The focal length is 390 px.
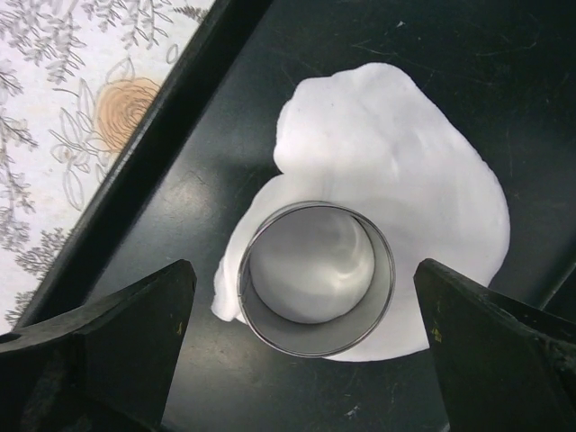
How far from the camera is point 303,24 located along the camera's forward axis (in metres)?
0.189

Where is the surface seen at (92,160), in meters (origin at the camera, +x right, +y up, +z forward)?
(-0.097, 0.028, 0.198)

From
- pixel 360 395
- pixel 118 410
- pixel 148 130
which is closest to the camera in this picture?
pixel 118 410

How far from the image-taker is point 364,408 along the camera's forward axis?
0.221 meters

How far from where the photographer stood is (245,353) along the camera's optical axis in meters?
0.215

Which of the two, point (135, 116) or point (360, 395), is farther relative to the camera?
point (360, 395)

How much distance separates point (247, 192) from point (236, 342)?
0.083 meters

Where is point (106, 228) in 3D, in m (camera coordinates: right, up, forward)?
(-0.089, -0.006, 0.196)

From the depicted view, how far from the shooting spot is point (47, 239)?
8.05 inches

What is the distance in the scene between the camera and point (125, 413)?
0.096 m

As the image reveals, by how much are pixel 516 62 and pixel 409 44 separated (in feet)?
0.185

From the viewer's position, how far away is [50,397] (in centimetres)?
7.0

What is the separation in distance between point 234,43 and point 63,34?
81mm

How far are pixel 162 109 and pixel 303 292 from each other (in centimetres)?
11.0

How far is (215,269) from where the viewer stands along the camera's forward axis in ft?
0.676

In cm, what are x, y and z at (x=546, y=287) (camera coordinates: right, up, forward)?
(14.5, -4.0, 20.9)

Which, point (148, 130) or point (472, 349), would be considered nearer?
point (472, 349)

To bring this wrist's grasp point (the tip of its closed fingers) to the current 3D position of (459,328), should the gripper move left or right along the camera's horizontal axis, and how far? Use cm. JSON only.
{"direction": "right", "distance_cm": 4.1}

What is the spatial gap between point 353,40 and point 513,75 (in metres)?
0.084

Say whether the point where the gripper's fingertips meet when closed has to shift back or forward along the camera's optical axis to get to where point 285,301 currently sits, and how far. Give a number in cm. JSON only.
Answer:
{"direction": "forward", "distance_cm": 5.3}

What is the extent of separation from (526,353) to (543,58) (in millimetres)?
181

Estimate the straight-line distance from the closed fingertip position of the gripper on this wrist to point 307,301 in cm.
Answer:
5.7

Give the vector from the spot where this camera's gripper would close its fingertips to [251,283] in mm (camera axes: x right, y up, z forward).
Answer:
(-25, -14, 52)

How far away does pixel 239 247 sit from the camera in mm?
200

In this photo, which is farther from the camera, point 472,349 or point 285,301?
point 285,301

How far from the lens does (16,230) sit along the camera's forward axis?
0.668 feet

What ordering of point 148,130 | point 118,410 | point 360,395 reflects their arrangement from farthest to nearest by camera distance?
point 360,395 → point 148,130 → point 118,410
